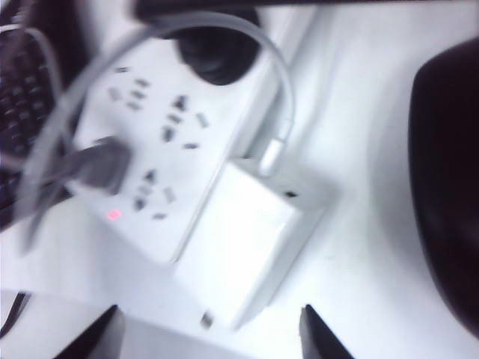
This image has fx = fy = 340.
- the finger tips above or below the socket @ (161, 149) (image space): below
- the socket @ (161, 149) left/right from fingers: 35 mm left
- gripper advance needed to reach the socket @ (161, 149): 92 mm
